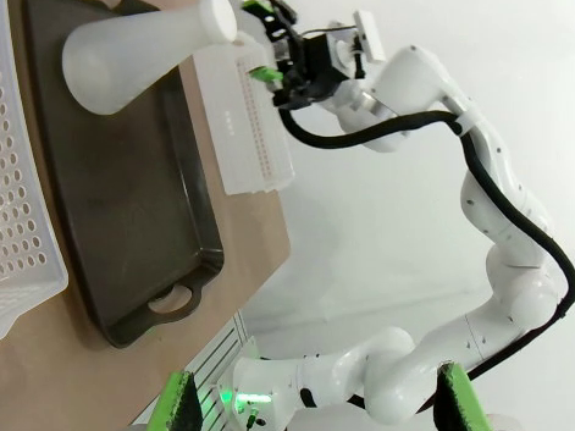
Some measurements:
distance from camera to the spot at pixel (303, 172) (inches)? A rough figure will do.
That's 69 in.
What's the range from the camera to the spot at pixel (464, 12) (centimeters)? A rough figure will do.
Roughly 144 cm from the viewpoint.
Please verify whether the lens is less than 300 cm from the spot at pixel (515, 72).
yes
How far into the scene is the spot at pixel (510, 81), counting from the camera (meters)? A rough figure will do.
About 1.47 m from the camera.
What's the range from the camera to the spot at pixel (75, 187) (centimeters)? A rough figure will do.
The depth is 40 cm.
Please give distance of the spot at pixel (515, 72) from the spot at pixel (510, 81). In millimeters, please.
40 mm or so.
